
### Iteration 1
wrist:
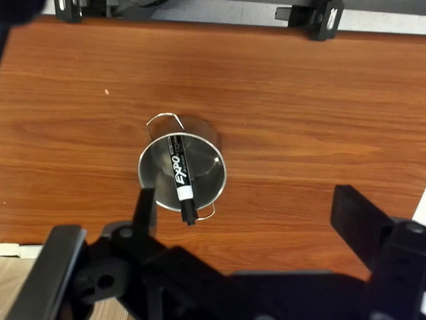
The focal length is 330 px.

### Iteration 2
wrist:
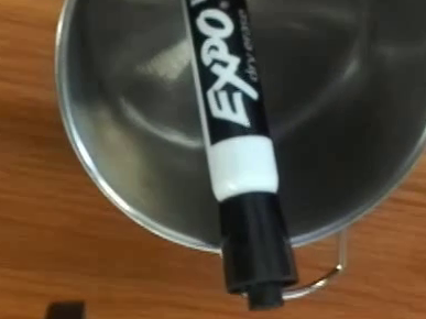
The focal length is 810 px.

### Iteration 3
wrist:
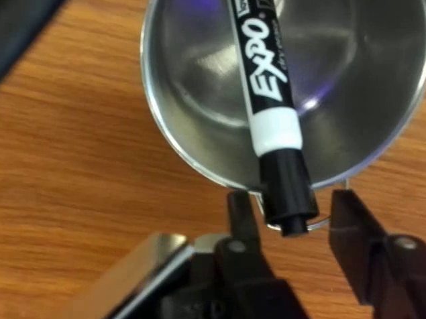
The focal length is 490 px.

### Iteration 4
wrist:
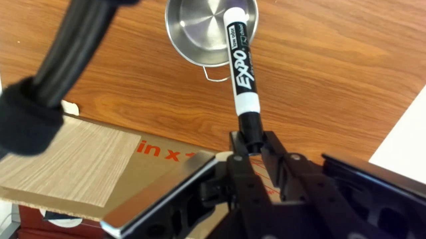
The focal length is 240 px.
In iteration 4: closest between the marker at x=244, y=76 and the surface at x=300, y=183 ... the surface at x=300, y=183
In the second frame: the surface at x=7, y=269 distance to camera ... 11.4 in
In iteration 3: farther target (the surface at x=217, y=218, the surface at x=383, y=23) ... the surface at x=217, y=218
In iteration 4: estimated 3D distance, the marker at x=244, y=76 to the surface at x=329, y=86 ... 9.0 in
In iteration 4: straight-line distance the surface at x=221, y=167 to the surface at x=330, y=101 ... 11.8 in
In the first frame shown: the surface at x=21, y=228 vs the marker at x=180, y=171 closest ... the marker at x=180, y=171
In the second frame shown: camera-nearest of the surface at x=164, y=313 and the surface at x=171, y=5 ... the surface at x=171, y=5
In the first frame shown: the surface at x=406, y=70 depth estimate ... 14.7 in
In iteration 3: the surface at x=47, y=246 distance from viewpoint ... 10.2 in
